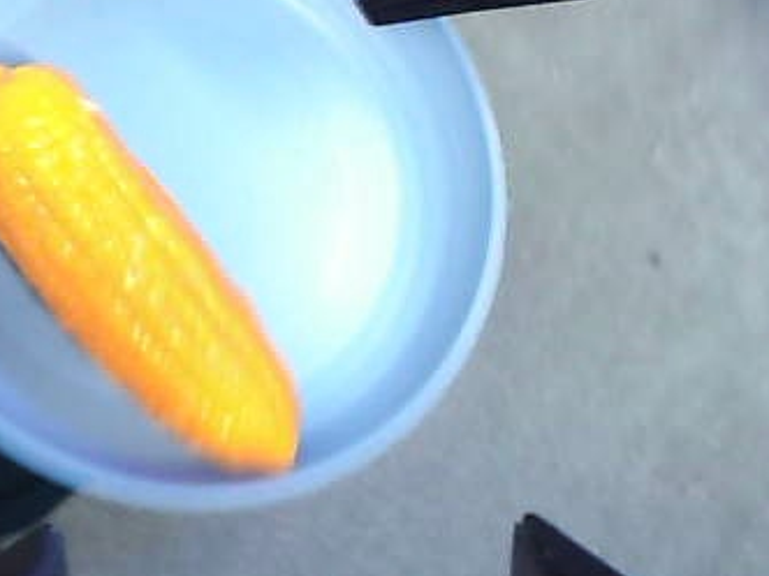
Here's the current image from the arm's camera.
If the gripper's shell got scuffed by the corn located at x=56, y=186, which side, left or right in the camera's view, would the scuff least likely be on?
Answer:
Right.
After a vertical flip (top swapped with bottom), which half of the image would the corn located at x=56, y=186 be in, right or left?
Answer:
Left.
